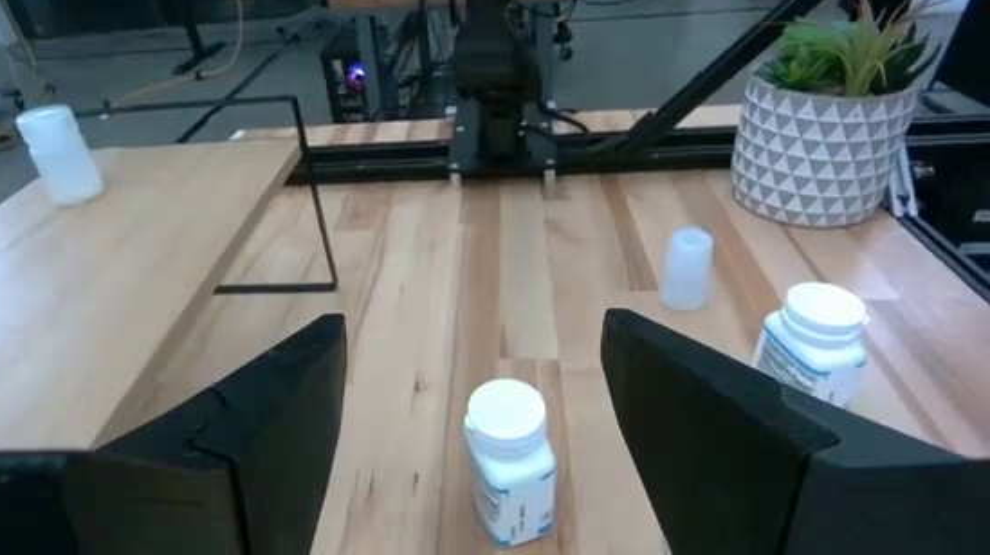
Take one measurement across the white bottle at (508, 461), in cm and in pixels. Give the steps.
Physical size ≈ 4.1 cm
Endpoints: (473, 466), (554, 456)
Apparent size = √((554 - 473)² + (466 - 456)²) = 82 px
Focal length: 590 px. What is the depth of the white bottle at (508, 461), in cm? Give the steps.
Distance from the camera = focal length · physical size / apparent size = 590 · 4.1 / 82 = 29.5 cm
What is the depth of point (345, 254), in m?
0.58
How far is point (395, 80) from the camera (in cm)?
274.0
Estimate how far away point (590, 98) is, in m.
3.00
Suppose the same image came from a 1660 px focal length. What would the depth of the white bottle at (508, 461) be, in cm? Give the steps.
Distance from the camera = focal length · physical size / apparent size = 1660 · 4.1 / 82 = 83.0 cm
